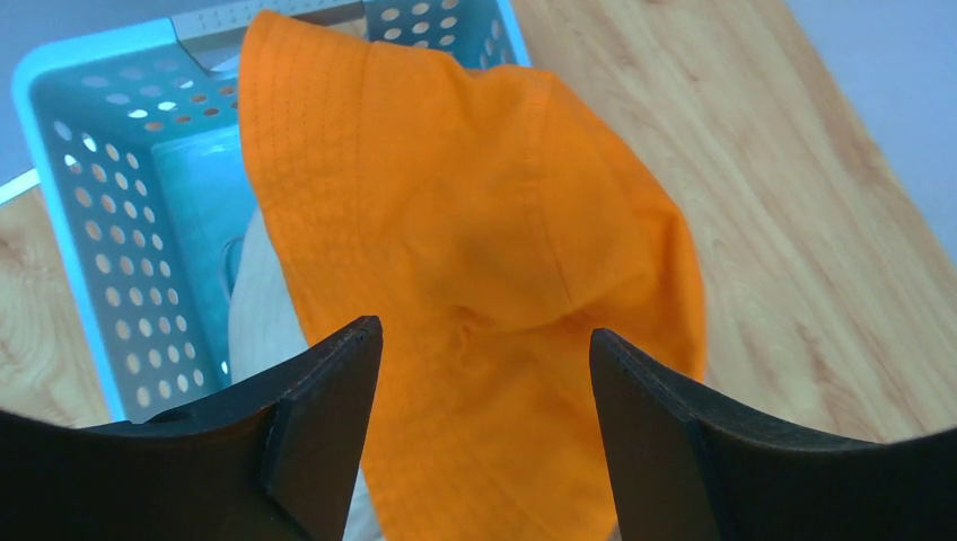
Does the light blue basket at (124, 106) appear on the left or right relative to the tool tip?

left

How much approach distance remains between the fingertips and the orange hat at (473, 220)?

0.047 metres

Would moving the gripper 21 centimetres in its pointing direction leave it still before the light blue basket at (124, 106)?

nope

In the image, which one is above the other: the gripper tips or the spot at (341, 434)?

the gripper tips

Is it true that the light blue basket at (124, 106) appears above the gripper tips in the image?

yep

